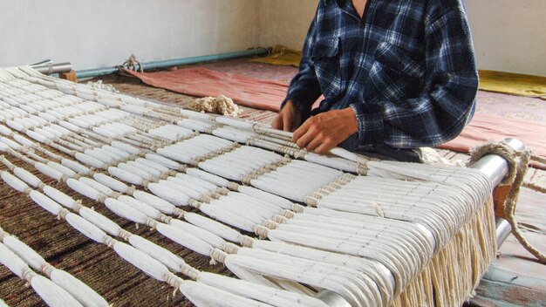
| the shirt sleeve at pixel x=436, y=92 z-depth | 1.9m |
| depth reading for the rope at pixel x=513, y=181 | 1.9m |
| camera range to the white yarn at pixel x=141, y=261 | 1.5m |
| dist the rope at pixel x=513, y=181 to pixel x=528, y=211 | 0.9m |
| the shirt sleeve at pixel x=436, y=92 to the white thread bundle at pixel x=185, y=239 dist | 0.8m |
